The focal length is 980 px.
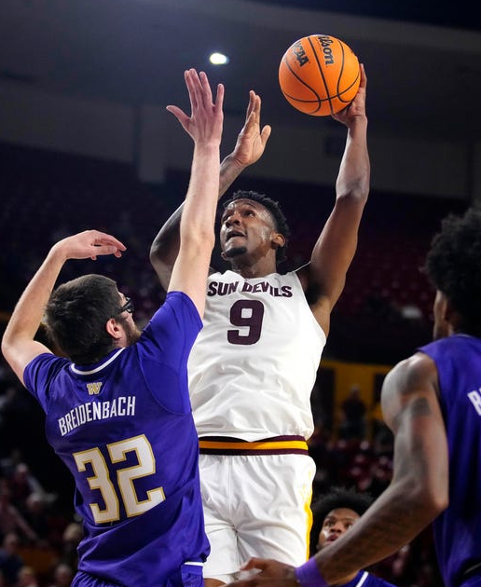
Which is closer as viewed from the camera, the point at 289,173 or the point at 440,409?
the point at 440,409

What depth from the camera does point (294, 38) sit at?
640 inches

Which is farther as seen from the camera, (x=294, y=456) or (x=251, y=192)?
(x=251, y=192)

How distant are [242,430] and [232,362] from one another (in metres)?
0.32

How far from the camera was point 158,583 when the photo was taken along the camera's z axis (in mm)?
3322

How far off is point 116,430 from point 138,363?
24 cm

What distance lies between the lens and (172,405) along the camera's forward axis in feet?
11.1

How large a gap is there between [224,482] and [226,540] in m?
0.25

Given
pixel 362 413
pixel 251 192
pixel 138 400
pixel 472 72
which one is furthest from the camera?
pixel 472 72

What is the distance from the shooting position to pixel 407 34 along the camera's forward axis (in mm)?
16402

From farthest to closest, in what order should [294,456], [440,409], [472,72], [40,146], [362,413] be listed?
[40,146], [472,72], [362,413], [294,456], [440,409]

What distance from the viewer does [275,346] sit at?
14.6 ft

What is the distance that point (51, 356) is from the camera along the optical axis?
3854mm

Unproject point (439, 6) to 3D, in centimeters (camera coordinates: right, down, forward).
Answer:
(331, -477, 1636)

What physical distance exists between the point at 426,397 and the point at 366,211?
18.9 meters

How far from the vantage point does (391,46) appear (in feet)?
54.0

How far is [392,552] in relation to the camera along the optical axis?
260cm

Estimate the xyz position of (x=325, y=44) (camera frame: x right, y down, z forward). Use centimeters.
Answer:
(45, -133, 523)

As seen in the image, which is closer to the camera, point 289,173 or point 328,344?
point 328,344

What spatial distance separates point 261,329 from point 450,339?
1.79 m

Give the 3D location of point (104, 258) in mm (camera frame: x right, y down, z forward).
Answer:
(-2269, -585, 16436)

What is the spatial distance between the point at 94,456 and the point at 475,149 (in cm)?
1989

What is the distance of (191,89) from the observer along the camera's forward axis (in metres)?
3.85
